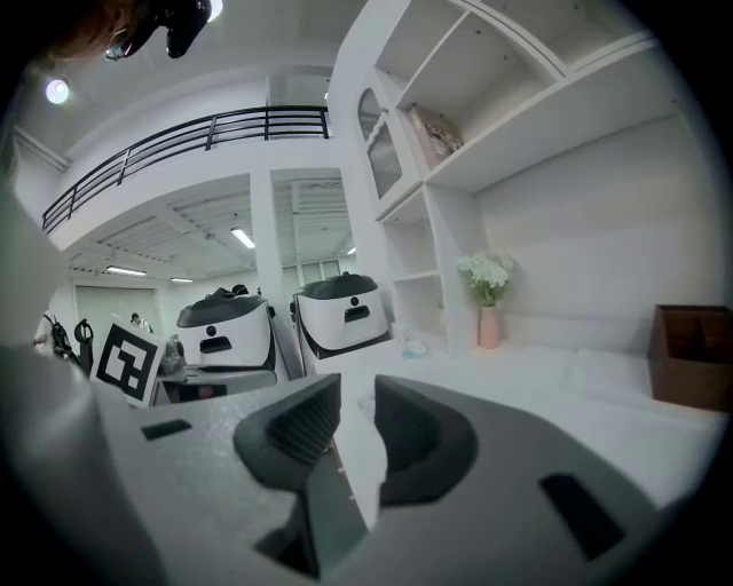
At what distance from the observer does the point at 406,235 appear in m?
0.704

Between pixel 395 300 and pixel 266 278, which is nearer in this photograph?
pixel 395 300

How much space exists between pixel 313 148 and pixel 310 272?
2.818 meters

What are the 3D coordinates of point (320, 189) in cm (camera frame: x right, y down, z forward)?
(-56.4, -150.8, 231.4)

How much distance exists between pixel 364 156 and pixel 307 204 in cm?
230.9

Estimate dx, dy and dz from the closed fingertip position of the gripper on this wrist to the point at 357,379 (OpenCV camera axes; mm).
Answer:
(6, 188, 332)

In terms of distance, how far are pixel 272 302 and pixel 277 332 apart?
0.884ft

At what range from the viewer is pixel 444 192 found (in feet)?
1.446

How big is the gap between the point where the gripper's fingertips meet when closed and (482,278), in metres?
0.419

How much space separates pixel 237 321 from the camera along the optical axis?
762 millimetres

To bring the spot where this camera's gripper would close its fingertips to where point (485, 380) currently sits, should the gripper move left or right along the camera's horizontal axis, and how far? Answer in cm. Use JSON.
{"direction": "right", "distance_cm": 28.7}

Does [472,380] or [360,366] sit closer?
[472,380]

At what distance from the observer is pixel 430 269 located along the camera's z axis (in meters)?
0.745

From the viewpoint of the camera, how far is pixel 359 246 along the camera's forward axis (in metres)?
1.630

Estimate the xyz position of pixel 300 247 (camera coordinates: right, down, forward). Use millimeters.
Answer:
(-1340, -1007, 3847)

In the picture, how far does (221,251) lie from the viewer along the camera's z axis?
10.967 feet

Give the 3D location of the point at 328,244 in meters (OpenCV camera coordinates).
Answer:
(-0.728, -1.129, 4.062)

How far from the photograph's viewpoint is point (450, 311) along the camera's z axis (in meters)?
0.430

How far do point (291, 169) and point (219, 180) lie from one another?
30.12 inches

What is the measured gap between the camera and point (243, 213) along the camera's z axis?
7.680 feet

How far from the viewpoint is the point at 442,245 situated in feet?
1.400

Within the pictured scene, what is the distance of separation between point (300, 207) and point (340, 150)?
1324mm

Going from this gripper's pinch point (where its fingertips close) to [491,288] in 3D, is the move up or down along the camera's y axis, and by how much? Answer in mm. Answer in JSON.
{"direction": "up", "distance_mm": 58}

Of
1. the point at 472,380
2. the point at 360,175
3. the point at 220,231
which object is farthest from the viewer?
the point at 220,231

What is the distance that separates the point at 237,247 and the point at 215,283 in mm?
1338

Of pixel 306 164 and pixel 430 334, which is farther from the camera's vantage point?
pixel 306 164

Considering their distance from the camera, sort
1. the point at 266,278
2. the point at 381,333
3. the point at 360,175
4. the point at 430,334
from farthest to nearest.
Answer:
the point at 266,278, the point at 360,175, the point at 381,333, the point at 430,334
